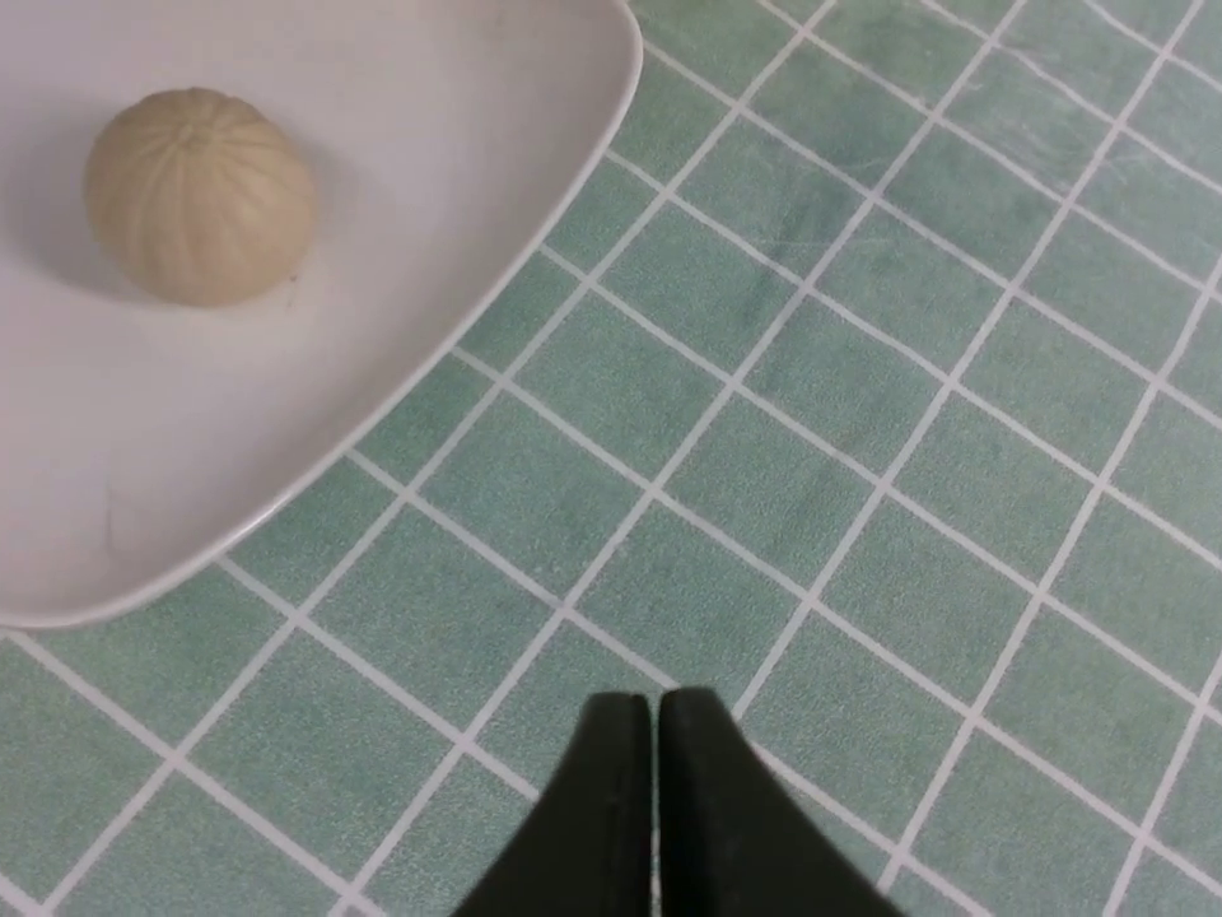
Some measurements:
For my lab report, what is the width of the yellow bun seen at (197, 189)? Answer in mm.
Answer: It's about 50 millimeters across.
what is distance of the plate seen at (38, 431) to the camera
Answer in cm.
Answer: Approximately 27.6 centimeters.
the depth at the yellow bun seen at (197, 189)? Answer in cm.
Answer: Approximately 26.3 centimeters.
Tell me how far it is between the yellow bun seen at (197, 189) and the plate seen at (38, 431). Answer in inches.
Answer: Just about 2.8 inches.
